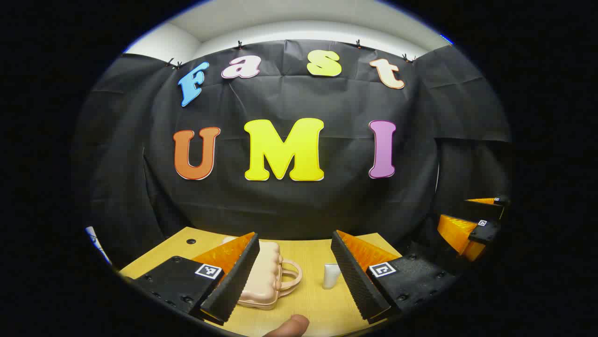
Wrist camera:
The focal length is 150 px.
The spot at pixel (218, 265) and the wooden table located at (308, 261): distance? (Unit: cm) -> ~54.4 cm
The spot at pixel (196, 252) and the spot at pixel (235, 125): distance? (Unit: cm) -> ~66.2 cm
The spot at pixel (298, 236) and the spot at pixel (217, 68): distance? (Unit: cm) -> ~111.3 cm
